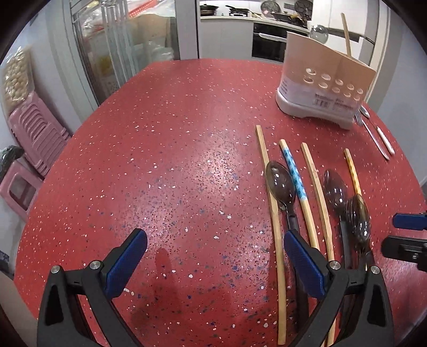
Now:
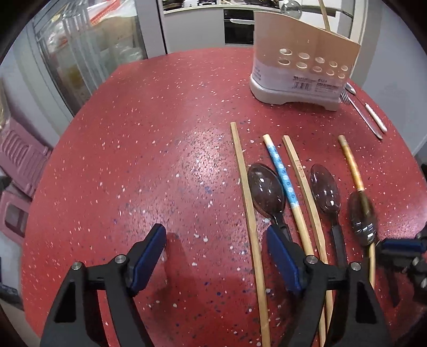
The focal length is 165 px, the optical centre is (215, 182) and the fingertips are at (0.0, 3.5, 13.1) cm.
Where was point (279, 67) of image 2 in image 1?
[303, 84]
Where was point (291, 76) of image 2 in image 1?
[313, 93]
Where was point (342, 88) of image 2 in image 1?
[356, 110]
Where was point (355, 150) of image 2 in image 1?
[363, 165]
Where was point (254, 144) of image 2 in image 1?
[277, 146]
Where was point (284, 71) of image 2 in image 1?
[307, 88]
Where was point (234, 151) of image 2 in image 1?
[259, 149]
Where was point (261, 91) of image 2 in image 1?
[285, 103]
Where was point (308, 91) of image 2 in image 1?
[326, 109]
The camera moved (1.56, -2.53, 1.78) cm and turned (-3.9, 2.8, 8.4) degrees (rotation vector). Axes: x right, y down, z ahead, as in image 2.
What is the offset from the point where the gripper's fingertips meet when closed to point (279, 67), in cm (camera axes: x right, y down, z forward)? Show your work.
Match in image 1: (303, 84)
Lens distortion: too large to triangulate
Depth by eye ≈ 15.6 cm
Right of the camera ≈ 7.9 cm
Down from the camera ≈ -14.2 cm
Offset = (right, down, depth) - fingertips = (7.9, -14.2, 15.6) - (0.0, 3.5, 13.1) = (7.9, -17.7, 2.5) cm
Between the fingers? no
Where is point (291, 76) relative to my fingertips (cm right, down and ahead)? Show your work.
Match in image 1: (313, 93)
Lens distortion: too large to triangulate
Depth by eye ≈ 16.3 cm
Right of the camera ≈ 9.7 cm
Down from the camera ≈ -13.6 cm
Offset = (right, down, depth) - fingertips = (9.7, -13.6, 16.3) - (0.0, 3.5, 13.1) = (9.7, -17.1, 3.2) cm
Between the fingers? no
